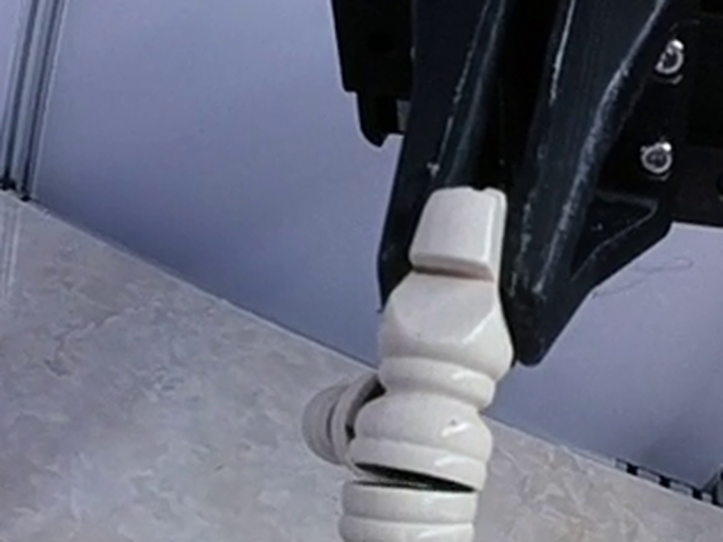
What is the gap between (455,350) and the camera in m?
0.093

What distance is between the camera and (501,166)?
11.7cm

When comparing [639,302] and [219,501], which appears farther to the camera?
[639,302]

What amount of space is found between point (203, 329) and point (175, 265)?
0.573 ft

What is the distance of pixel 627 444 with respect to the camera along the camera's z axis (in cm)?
67.8

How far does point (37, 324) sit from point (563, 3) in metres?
0.501

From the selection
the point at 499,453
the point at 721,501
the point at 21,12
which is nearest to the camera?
the point at 499,453

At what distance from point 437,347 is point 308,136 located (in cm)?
60.2

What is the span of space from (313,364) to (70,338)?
0.181 metres

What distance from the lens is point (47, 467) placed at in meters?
0.420

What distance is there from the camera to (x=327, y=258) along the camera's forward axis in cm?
70.8

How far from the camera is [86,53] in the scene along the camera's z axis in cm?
73.3

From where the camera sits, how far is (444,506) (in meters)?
0.088

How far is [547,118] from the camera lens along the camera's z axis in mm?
109

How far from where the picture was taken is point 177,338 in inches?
22.94

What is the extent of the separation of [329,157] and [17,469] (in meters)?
0.376

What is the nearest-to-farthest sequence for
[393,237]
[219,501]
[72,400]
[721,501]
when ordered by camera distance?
[393,237] → [219,501] → [72,400] → [721,501]

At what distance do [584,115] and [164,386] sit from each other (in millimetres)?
456

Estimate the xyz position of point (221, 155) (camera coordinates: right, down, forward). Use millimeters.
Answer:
(-125, -103, 713)

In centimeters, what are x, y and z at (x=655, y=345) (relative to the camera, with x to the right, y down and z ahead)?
(24.4, 6.4, 64.5)

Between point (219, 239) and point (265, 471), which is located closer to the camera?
point (265, 471)

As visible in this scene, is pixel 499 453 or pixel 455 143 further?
pixel 499 453

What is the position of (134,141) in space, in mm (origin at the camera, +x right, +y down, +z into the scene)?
(-215, -120, 741)
